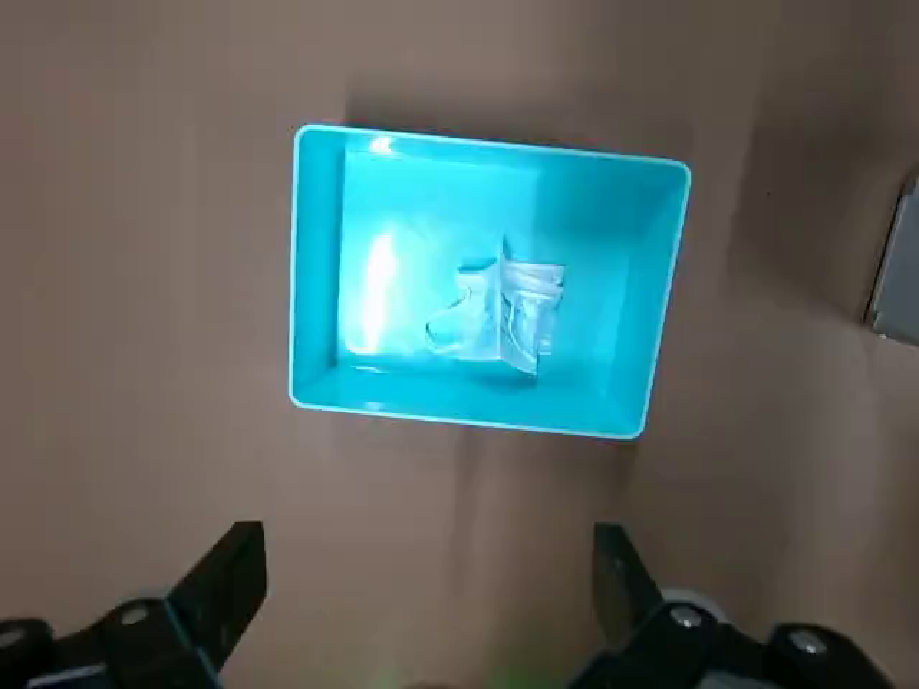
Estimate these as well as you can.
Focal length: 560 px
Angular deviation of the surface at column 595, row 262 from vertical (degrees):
90
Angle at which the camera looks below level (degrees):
77
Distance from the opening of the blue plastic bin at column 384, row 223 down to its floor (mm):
97
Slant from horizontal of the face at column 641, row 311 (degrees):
86
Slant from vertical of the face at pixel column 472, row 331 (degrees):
85
